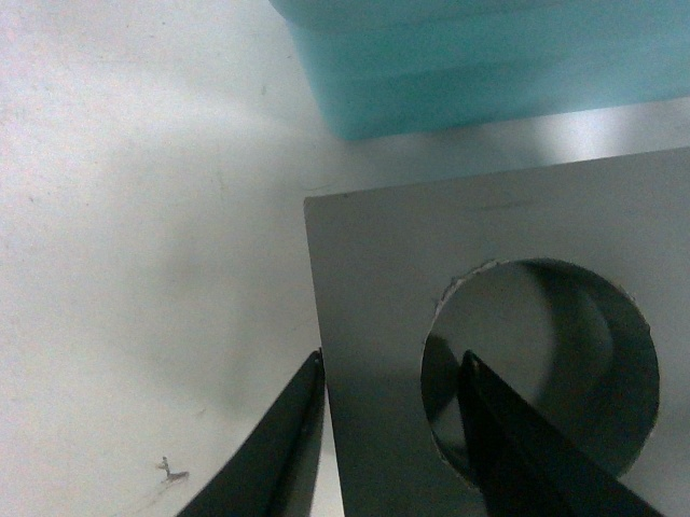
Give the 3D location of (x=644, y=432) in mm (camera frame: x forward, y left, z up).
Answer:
(91, -64, -36)

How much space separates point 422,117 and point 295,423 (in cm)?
11.5

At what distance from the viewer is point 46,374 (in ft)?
0.537

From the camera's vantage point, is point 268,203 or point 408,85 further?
point 268,203

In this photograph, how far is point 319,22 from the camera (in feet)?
0.276

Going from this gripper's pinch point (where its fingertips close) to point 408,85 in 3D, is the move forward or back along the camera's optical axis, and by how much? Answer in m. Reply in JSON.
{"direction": "forward", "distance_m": 0.018}

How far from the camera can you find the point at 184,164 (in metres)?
0.169

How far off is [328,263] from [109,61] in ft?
0.481

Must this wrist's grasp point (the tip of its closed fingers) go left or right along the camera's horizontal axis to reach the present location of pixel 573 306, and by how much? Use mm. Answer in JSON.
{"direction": "right", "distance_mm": 47}

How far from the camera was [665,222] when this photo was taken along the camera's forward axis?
0.294ft

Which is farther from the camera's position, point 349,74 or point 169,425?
point 169,425

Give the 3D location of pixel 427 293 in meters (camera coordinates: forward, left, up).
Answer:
(0.090, -0.017, -0.006)

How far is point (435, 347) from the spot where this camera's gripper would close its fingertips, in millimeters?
13

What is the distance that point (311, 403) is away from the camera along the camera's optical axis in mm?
80

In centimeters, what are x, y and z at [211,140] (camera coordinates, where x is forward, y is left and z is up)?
(17.0, 5.3, 4.9)

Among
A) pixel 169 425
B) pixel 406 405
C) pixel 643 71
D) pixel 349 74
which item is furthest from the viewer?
pixel 169 425

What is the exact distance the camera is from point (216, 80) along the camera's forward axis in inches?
6.76

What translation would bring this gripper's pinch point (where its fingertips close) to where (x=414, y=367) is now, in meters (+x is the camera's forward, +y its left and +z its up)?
(-0.013, -0.006, 0.000)

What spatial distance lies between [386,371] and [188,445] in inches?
4.36

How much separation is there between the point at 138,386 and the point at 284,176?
0.098 meters

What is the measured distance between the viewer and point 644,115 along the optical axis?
17.2 cm

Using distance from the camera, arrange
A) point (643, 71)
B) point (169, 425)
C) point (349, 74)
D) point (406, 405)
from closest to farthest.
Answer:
point (406, 405) < point (349, 74) < point (643, 71) < point (169, 425)

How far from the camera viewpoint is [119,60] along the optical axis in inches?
6.77

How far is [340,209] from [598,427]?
0.259ft

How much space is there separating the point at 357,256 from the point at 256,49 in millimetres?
124

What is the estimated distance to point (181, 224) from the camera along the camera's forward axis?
168mm

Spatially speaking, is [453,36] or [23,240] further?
[23,240]
